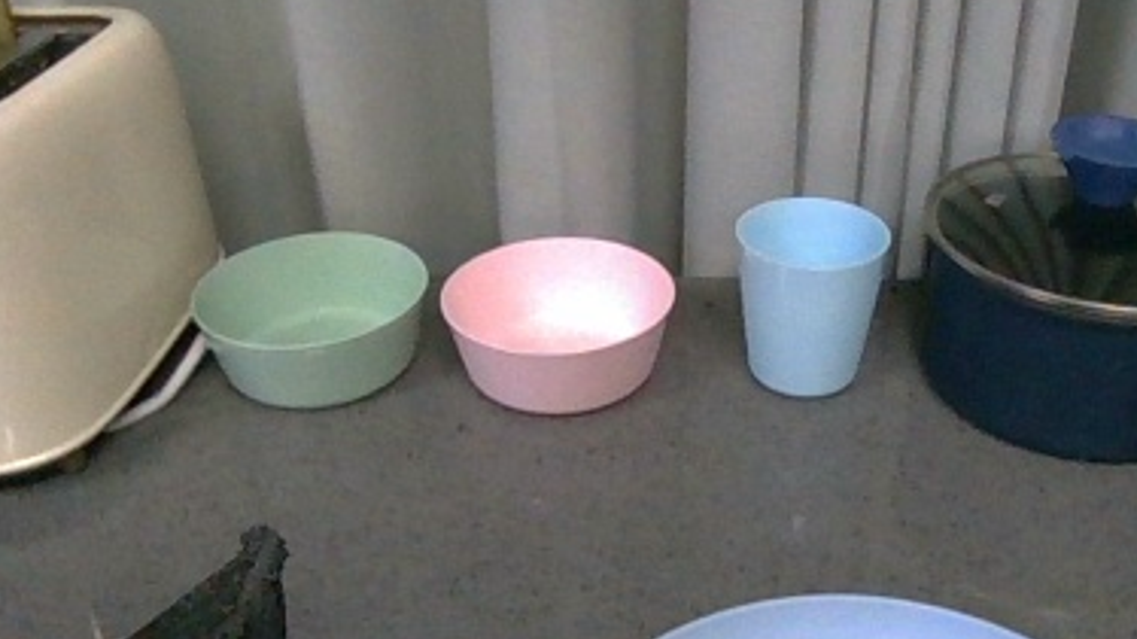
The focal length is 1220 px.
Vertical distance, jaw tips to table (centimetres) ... 28.2
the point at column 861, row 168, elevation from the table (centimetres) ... 7.3
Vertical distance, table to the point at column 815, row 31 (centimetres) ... 15.2
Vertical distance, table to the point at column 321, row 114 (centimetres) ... 10.0
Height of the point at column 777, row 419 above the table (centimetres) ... 0.0
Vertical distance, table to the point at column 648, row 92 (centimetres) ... 10.9
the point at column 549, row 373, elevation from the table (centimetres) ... 2.9
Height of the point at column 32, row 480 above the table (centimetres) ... 0.0
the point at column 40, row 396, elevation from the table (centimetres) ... 4.8
